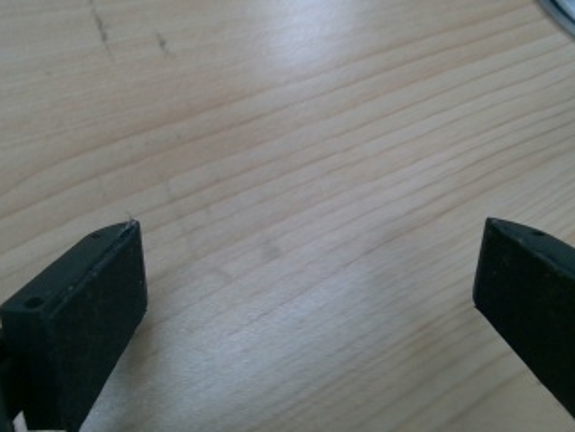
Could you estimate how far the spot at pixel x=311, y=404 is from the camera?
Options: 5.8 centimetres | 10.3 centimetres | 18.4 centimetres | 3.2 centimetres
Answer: 10.3 centimetres
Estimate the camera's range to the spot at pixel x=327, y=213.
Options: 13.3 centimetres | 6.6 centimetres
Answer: 13.3 centimetres
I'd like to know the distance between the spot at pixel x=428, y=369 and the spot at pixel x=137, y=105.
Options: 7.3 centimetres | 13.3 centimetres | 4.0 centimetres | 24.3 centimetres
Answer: 13.3 centimetres
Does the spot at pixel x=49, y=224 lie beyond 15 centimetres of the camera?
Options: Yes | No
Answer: No
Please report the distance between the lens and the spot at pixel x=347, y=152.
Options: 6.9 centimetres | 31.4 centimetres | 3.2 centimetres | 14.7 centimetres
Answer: 14.7 centimetres
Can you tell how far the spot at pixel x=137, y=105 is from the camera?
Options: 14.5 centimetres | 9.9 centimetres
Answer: 14.5 centimetres
